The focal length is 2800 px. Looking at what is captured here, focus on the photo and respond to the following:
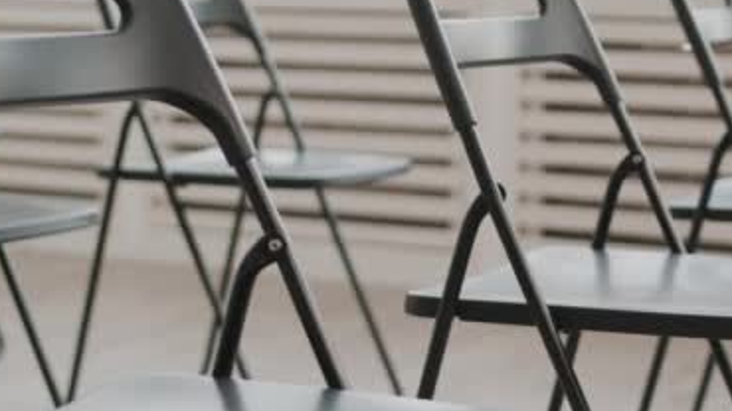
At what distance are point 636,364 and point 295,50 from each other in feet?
6.29

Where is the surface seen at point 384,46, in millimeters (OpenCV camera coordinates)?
(50, -425, 7476)

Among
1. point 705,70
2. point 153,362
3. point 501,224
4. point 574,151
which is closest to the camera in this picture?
point 501,224

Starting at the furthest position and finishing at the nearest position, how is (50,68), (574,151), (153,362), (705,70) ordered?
1. (574,151)
2. (153,362)
3. (705,70)
4. (50,68)

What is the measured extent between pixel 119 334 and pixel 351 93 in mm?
1339

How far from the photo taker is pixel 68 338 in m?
6.45

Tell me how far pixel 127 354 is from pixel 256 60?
5.77ft

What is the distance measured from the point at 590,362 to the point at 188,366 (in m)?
0.88

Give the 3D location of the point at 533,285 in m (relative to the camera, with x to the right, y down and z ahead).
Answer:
(0.17, 0.08, 2.88)

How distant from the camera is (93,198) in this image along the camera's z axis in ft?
27.1

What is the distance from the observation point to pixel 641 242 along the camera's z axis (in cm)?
701

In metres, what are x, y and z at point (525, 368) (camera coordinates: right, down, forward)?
(0.34, 0.35, 5.96)

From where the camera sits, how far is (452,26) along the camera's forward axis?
10.2 ft

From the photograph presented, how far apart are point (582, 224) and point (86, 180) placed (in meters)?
1.80

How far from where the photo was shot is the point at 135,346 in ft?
20.6

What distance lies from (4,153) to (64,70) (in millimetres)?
6057

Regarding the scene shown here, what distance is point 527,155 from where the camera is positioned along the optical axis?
720 cm

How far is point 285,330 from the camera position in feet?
21.6

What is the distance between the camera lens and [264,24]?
303 inches

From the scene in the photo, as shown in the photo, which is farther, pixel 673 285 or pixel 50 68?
pixel 673 285

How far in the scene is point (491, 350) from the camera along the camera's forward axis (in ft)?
20.6

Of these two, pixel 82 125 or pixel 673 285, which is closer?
pixel 673 285

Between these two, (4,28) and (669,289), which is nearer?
(669,289)
